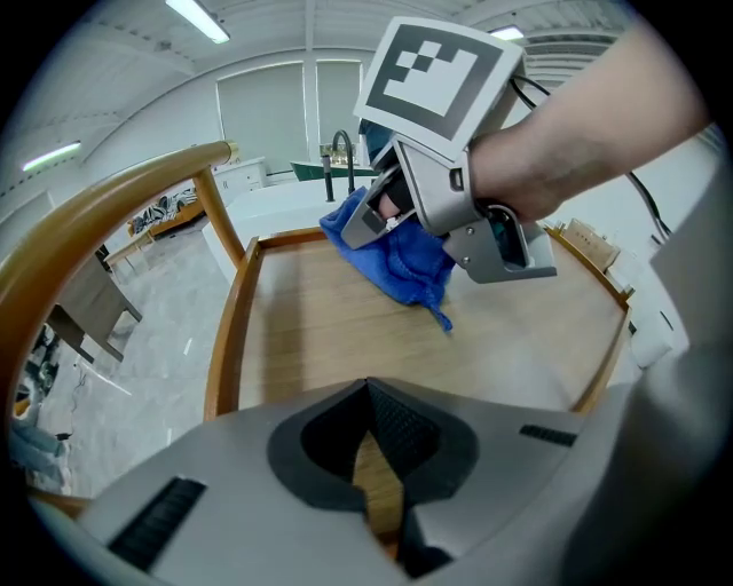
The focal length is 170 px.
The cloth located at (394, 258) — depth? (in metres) It's about 0.153 m away.
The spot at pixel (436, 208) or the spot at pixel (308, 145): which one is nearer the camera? Looks like the spot at pixel (436, 208).
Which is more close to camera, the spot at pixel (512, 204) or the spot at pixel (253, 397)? The spot at pixel (512, 204) is the nearer one.
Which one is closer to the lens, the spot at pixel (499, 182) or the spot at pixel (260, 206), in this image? Looks like the spot at pixel (499, 182).
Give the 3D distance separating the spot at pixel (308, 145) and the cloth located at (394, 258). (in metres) It comes to 3.937 m.
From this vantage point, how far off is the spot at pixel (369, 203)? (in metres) 0.120 m, roughly.
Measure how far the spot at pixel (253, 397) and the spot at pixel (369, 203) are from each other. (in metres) Looks like 0.164 m.
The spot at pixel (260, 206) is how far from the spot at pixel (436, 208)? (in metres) The distance is about 0.929 m.
